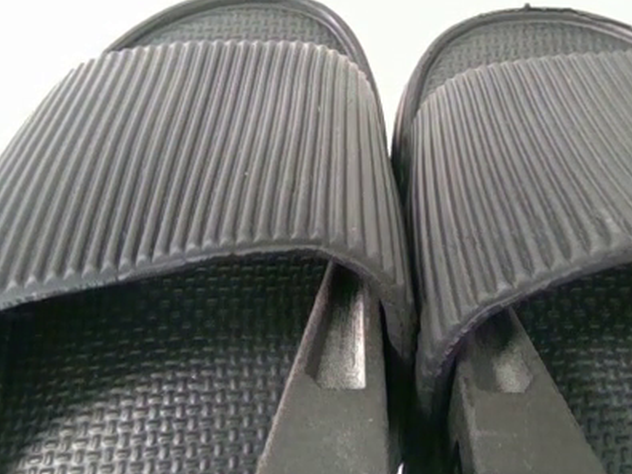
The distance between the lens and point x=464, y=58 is 13.7 centimetres.
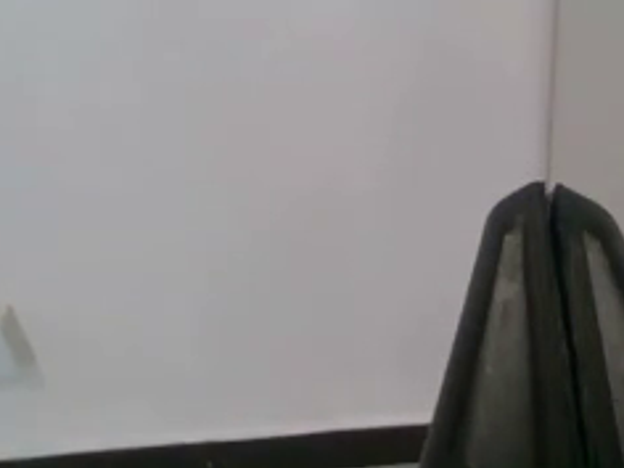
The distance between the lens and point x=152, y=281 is 85.5 centimetres.
